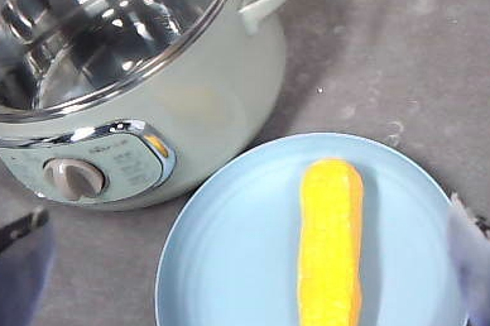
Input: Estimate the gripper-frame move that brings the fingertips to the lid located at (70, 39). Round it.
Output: Go 6 inches left, 2 inches down and 15 inches forward.
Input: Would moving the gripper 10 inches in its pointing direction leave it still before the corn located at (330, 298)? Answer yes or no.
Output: No.
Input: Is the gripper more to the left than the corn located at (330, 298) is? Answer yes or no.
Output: Yes.
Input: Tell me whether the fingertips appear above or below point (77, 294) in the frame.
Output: In the frame, the fingertips are above point (77, 294).
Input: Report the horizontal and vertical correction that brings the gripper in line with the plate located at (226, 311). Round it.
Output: 1 inch left / 7 inches down.
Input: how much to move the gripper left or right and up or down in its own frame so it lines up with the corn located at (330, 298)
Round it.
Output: Move 2 inches right and 6 inches down.
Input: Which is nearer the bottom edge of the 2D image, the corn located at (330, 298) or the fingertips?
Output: The corn located at (330, 298) is nearer the bottom of the 2D image than the fingertips.
